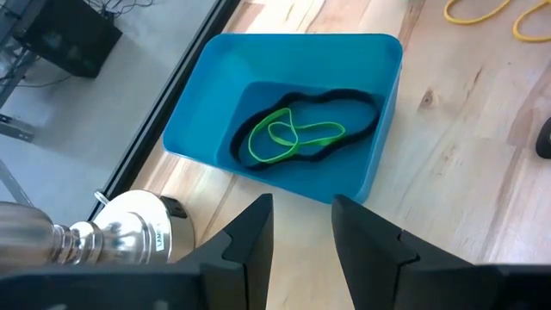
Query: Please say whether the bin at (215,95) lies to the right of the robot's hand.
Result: no
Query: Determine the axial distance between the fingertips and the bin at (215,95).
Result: Something like 20.1 cm.
